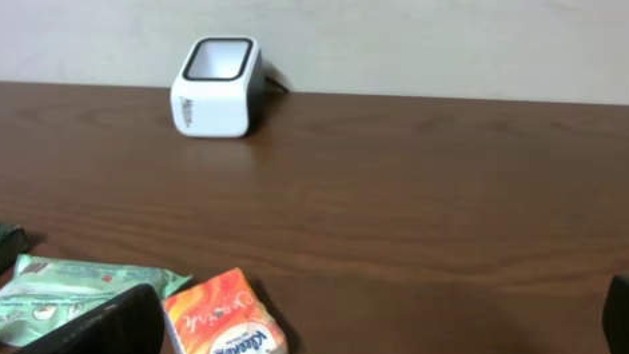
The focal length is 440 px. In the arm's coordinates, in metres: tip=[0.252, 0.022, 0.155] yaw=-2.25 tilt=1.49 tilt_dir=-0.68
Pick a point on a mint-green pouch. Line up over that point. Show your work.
Mint-green pouch: at (56, 287)
Going straight down, the gripper lands: below the picture
Offset right in the picture: about -0.205 m
Offset up in the picture: about 0.134 m
Picture right, in the arm's axes = (cos(yaw), sin(yaw)) = (cos(-2.25), sin(-2.25)) = (-0.628, -0.778)
Picture up, in the arm's axes = (-sin(yaw), cos(yaw)) = (0.778, -0.628)
Move = offset right * picture right + offset up * picture up = -0.205 * (-0.628, -0.778) + 0.134 * (0.778, -0.628) = (0.233, 0.075) m
Target = tip + move = (0.252, 0.022) + (0.233, 0.075) = (0.485, 0.097) m
Length of the move = sqrt(0.233^2 + 0.075^2) = 0.245 m
Lined up before the move (within 0.02 m)? 0.245 >= 0.02, so no
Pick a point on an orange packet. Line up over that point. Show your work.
Orange packet: at (229, 341)
Going straight down, the gripper lands: below the picture
Offset right in the picture: about -0.082 m
Offset up in the picture: about 0.094 m
Picture right, in the arm's axes = (cos(yaw), sin(yaw)) = (cos(-2.25), sin(-2.25)) = (-0.628, -0.778)
Picture up, in the arm's axes = (-sin(yaw), cos(yaw)) = (0.778, -0.628)
Move = offset right * picture right + offset up * picture up = -0.082 * (-0.628, -0.778) + 0.094 * (0.778, -0.628) = (0.125, 0.005) m
Target = tip + move = (0.252, 0.022) + (0.125, 0.005) = (0.377, 0.027) m
Length of the move = sqrt(0.125^2 + 0.005^2) = 0.125 m
Lined up before the move (within 0.02 m)? 0.125 >= 0.02, so no
